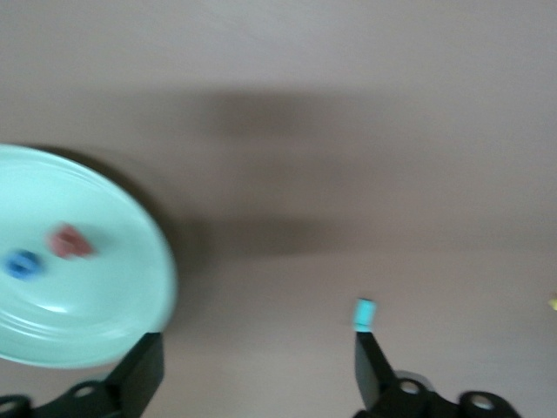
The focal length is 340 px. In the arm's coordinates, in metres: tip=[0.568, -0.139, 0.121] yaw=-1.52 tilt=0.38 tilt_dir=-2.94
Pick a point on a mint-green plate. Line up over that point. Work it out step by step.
Mint-green plate: pixel (78, 315)
Where the gripper would land: (258, 218)
Error right in the image ≈ -0.166 m
Error up in the image ≈ -0.086 m
Image right, in the arm's axes = (cos(yaw), sin(yaw)) = (cos(-1.52), sin(-1.52)) = (0.051, -0.999)
Image up, in the arm's axes = (-sin(yaw), cos(yaw)) = (0.999, 0.051)
Move = error right · image right + error up · image up = -0.166 · (0.051, -0.999) + (-0.086) · (0.999, 0.051) = (-0.094, 0.161) m
New position = tip + move = (0.568, -0.139) + (-0.094, 0.161) = (0.474, 0.022) m
Distance to move = √((-0.094)² + 0.161²) = 0.186 m
Lined up before the move (within 0.02 m)? 0.186 ≥ 0.02, so no
